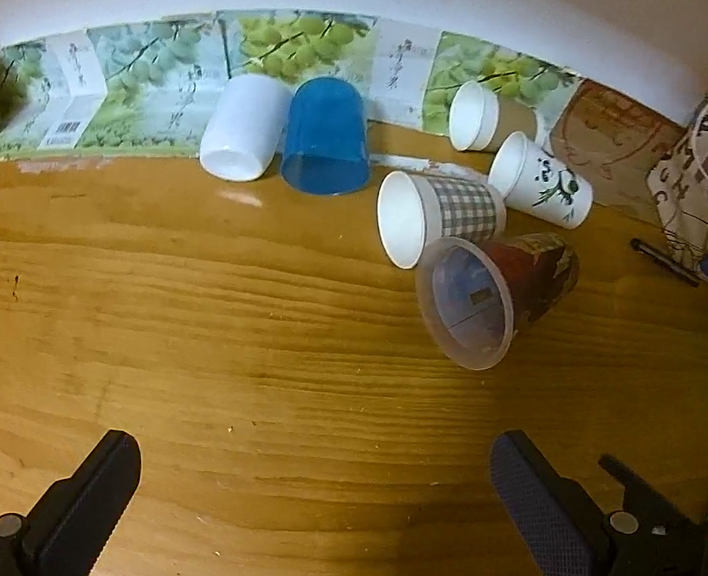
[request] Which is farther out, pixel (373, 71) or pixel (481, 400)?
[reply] pixel (373, 71)
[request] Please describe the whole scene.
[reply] Several cups of different designs sit near the back of a wooden surface, some of them lying on their sides. Behind them is a strip of packaging printed with green leaves and fruit, and a dark pen-like object lies off to the right. Two black gripper fingers reach in from the bottom of the view.
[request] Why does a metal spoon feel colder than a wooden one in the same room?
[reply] Metal conducts heat away from your hand faster than wood does.
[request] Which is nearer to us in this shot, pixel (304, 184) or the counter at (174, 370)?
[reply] counter at (174, 370)
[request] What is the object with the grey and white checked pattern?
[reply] It is a cup lying on its side.
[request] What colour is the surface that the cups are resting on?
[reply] Yellowish brown
